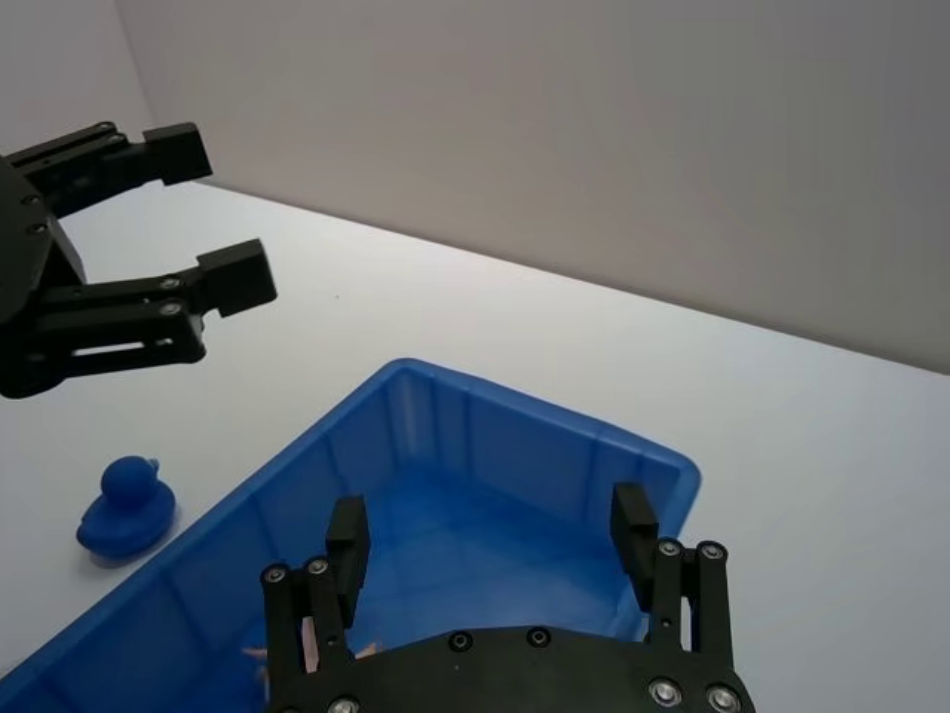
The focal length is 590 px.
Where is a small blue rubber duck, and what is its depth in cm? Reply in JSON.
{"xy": [123, 514], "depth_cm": 31.5}
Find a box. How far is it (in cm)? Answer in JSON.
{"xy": [551, 418], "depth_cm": 29.8}
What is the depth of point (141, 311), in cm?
15.5
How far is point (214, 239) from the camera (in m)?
0.649
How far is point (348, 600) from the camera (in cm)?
14.5
